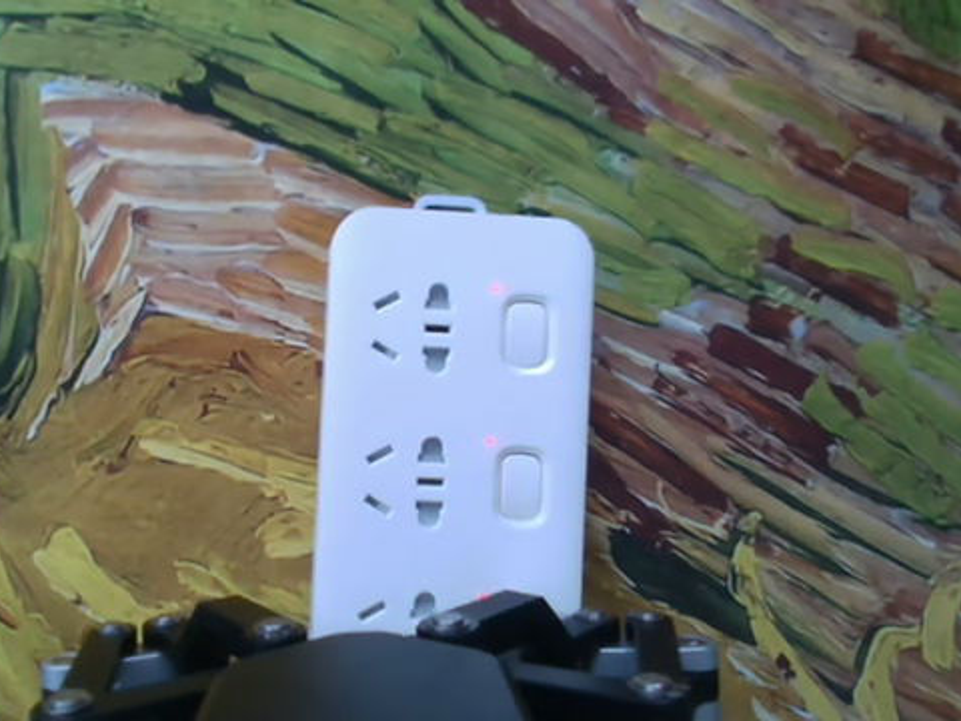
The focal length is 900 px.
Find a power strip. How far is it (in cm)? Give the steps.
Location: (453, 453)
Edge pixels: (324, 414), (588, 425)
Apparent span = sqrt((588 - 324)**2 + (425 - 414)**2) = 264 px
True span ~ 7.2 cm
Depth = focal length * true span / apparent span = 900 * 7.2 / 264 = 24.5 cm
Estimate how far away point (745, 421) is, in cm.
28.1
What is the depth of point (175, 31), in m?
0.269
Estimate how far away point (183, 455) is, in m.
0.266
